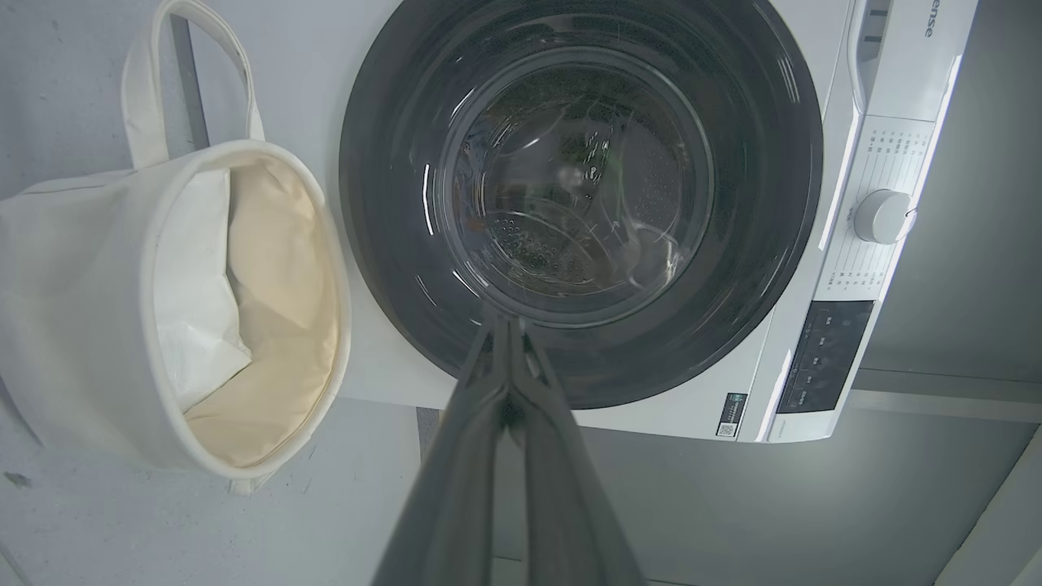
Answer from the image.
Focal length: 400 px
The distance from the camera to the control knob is 16.7 inches.
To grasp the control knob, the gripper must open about 2.6 inches.
